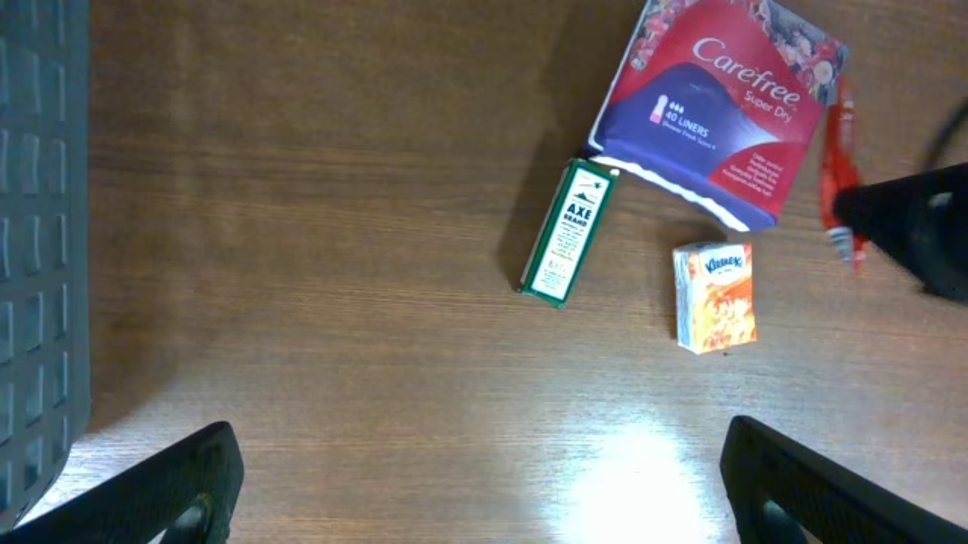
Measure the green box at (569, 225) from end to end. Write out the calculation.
Real size ≈ 9.2 cm
Edge pixels: (541, 297), (594, 166)
Size in the image = √((594 - 541)² + (297 - 166)²) = 141 px
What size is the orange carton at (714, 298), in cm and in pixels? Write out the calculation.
Real size ≈ 7.5 cm
Edge pixels: (711, 244), (717, 348)
Size in the image = √((717 - 711)² + (348 - 244)²) = 104 px
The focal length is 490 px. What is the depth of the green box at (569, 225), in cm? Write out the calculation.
Depth = focal length × real size / size in the image = 490 × 9.2 / 141 = 32.0 cm
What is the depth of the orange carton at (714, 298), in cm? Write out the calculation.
Depth = focal length × real size / size in the image = 490 × 7.5 / 104 = 35.3 cm
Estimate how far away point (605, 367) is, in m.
0.366
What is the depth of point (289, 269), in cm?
31.7
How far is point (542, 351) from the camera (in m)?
0.355
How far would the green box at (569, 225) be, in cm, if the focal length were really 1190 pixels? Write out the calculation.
Depth = focal length × real size / size in the image = 1190 × 9.2 / 141 = 77.6 cm
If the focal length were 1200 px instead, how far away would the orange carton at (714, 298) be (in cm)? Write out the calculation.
Depth = focal length × real size / size in the image = 1200 × 7.5 / 104 = 86.5 cm
